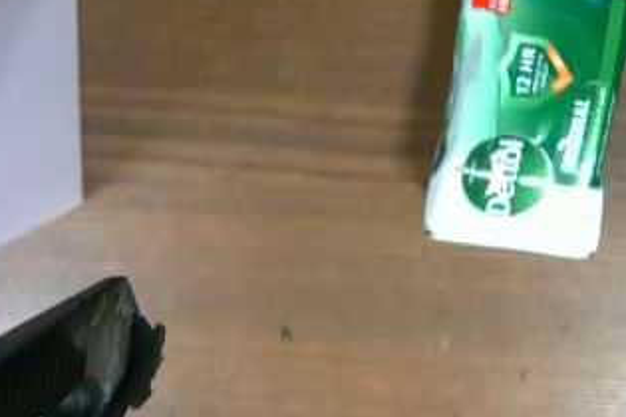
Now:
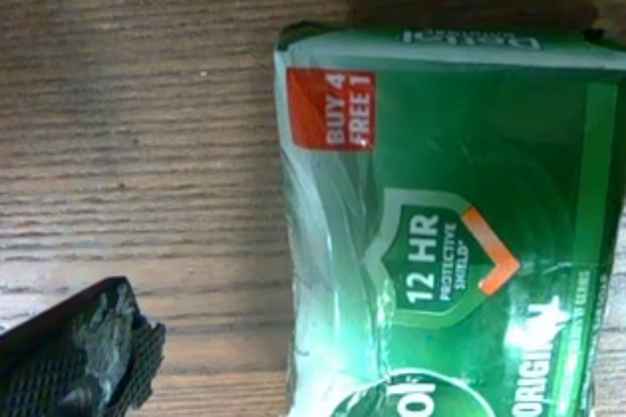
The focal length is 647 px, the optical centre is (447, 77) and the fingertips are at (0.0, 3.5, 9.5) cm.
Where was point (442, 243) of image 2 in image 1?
[536, 63]
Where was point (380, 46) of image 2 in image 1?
out of view
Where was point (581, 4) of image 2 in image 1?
out of view
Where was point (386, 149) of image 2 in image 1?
[515, 14]
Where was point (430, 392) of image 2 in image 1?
[520, 147]
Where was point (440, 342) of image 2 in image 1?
[528, 118]
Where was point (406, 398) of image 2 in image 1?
[507, 149]
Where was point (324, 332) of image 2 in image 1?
[472, 106]
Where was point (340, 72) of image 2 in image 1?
out of view
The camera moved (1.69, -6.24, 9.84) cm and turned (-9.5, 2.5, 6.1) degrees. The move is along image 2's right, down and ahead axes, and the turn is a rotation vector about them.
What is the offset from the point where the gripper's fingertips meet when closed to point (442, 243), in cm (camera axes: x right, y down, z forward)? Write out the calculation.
Same point in image 1: (536, 63)
Lens distortion: small
With the camera's turn undone = (536, 63) rotated by (9.5, -2.5, -6.1) degrees = (501, -53)
Shift in y = -53 - 243 = -296 px
Pixels from centre = -53 - 77 = -130 px
Depth = (focal length * move down - pixels from centre * move ahead) / shift = (647 * (-6.24) - (-130) * 9.84) / (-296) = (-4037.28 - (-1279.2)) / (-296) = -2758.08 / (-296) = 9.3 cm
Right of the camera = (x - centre x) * depth / focal length = (442 - 447) * 9.3 / 647 = -0.1 cm
Down from the camera = (y - centre y) * depth / focal length = (243 - 77) * 9.3 / 647 = 2.4 cm
Offset = (right, down, depth) - fingertips = (-0.1, 2.4, 9.3) - (0.0, 3.5, 9.5) = (-0.1, -1.1, -0.2) cm
Between the fingers? maybe
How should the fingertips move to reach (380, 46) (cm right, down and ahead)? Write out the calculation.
Same point in image 1: out of view, so can't triangulate
Estimated depth: about 9.0 cm
Right of the camera = (x - centre x) * depth / focal length = (380 - 447) * 9.0 / 647 = -0.9 cm
Down from the camera = (y - centre y) * depth / focal length = (46 - 77) * 9.0 / 647 = -0.4 cm
Offset = (right, down, depth) - fingertips = (-0.9, -0.4, 9.0) - (0.0, 3.5, 9.5) = (-0.9, -3.9, -0.5) cm
Between the fingers? no
